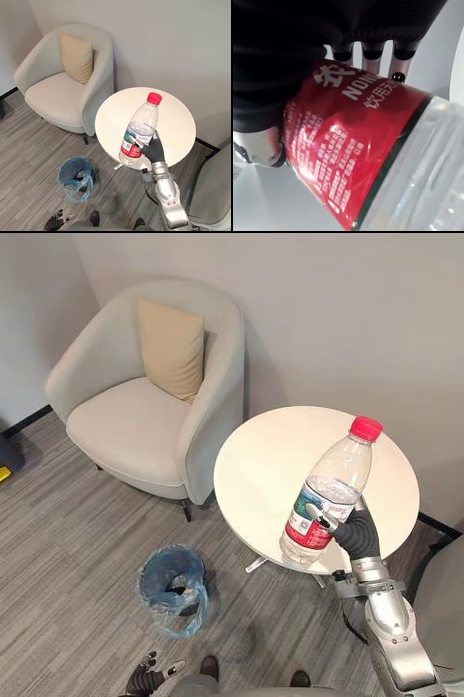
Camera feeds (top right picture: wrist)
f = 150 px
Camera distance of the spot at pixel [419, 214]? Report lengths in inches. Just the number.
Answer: 2.0
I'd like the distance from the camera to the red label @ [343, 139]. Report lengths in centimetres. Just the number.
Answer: 6.0
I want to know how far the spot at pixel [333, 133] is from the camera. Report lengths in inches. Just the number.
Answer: 2.4
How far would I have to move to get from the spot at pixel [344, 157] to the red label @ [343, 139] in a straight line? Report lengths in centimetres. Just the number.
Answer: 0.7
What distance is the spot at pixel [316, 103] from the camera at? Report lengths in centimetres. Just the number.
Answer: 6.7
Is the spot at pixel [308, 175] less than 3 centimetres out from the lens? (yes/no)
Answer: no
